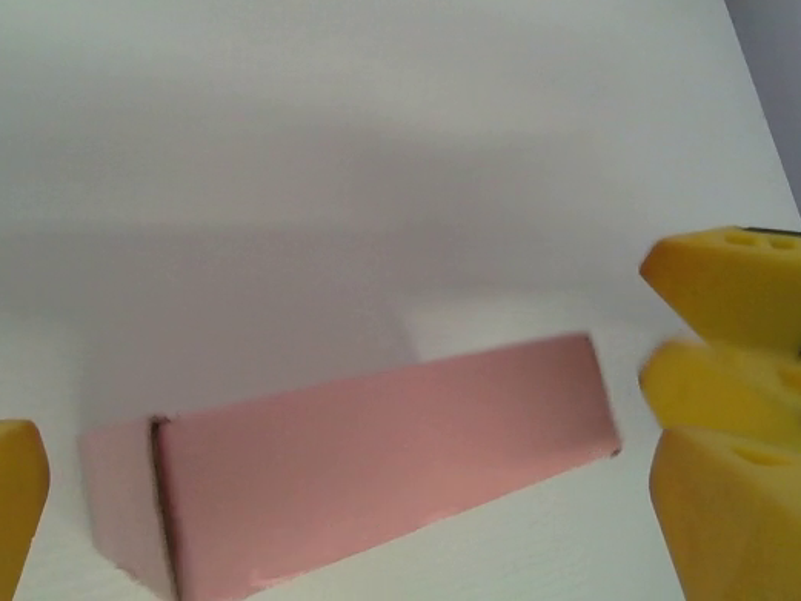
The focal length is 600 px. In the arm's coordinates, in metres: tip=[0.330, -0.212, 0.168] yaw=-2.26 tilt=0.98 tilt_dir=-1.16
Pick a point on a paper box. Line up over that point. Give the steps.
Paper box: pixel (217, 504)
Where the gripper would land: (222, 459)
Error right in the picture: about 0.000 m
Error up in the picture: about -0.010 m
Picture right, in the arm's axes = (cos(yaw), sin(yaw)) = (cos(-2.26), sin(-2.26)) = (-0.636, -0.772)
Picture up, in the arm's axes = (-sin(yaw), cos(yaw)) = (0.772, -0.636)
Move = error right * picture right + error up * picture up = 0.000 * (-0.636, -0.772) + (-0.010) * (0.772, -0.636) = (-0.008, 0.006) m
New position = tip + move = (0.330, -0.212) + (-0.008, 0.006) = (0.322, -0.206) m
Distance to move = sqrt((-0.008)^2 + 0.006^2) = 0.010 m
Lined up before moving (within 0.02 m)? 0.010 < 0.02, so yes
